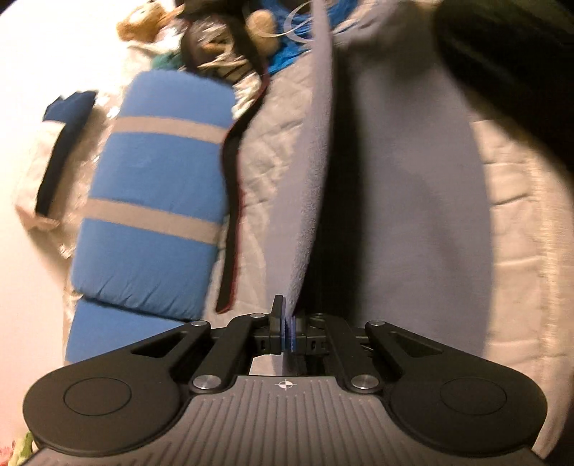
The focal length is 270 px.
### From the camera's point of view, is the point at (388, 135) or the point at (141, 288) farther away?
The point at (141, 288).

### How far off is the point at (254, 107) from whoever took this picture? No need to be exact.
54 centimeters.

### Please report the distance between the lens and the point at (243, 155). No need to be exact.
51 centimeters.

### Camera distance of the point at (173, 44)? No need to be exact.
53 centimeters.

### Would you say the point at (243, 54) lies more than 35 centimeters from where the camera is?
Yes.

### How far off is the point at (65, 145) from the point at (173, 44)? No need to be exact.
39 centimeters.

### Depth reading at the point at (65, 145)? No need to be exact.
47 centimeters.

### distance the point at (243, 54) and the point at (243, 155)
No need to be exact.
28 centimeters.

